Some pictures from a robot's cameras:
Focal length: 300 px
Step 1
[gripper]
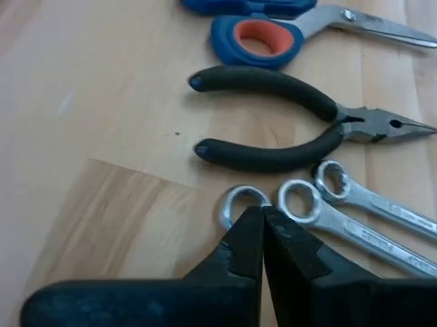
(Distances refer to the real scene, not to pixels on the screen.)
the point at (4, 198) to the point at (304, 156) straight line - 118 millimeters
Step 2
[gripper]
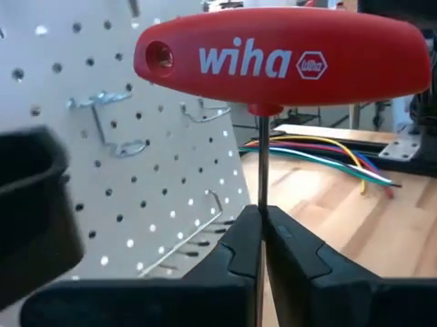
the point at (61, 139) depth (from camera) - 216 millimeters
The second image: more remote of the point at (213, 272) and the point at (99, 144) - the point at (99, 144)
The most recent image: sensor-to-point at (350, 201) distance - 423 millimeters
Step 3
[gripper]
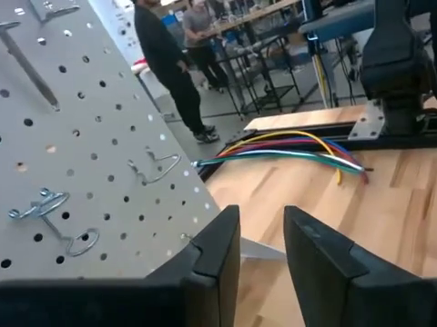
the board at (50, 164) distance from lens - 240 millimeters
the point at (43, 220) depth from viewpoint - 232 millimeters
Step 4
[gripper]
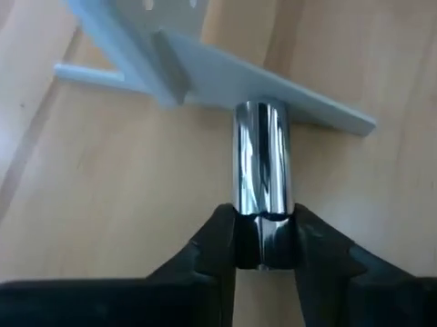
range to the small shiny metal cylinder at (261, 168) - 94 millimeters
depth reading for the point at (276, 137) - 97 millimeters
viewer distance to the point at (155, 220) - 105 millimeters
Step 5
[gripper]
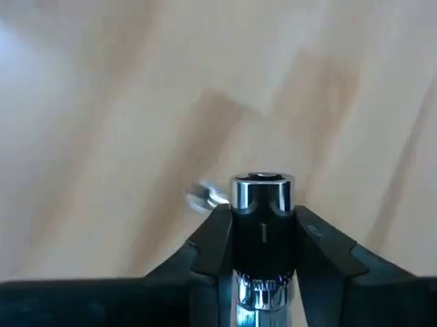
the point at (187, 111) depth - 183 millimeters
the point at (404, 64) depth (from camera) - 177 millimeters
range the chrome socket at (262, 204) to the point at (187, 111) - 111 millimeters
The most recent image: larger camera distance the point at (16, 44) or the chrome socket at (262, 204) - the point at (16, 44)
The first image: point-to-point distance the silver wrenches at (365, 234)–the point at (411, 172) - 59 millimeters
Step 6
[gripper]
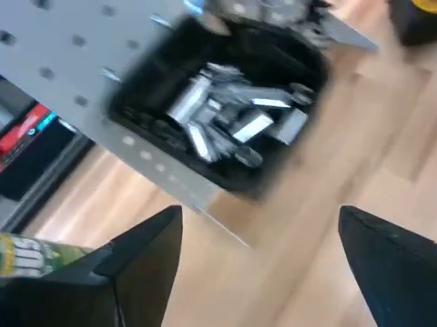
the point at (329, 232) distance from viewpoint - 329 millimeters
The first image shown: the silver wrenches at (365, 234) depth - 133 millimeters
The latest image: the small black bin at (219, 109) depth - 196 millimeters
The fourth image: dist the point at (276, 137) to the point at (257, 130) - 6 millimeters
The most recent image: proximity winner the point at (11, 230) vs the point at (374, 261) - the point at (374, 261)
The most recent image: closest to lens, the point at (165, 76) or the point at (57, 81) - the point at (57, 81)
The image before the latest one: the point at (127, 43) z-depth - 187 millimeters
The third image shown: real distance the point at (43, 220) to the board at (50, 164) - 44 millimeters
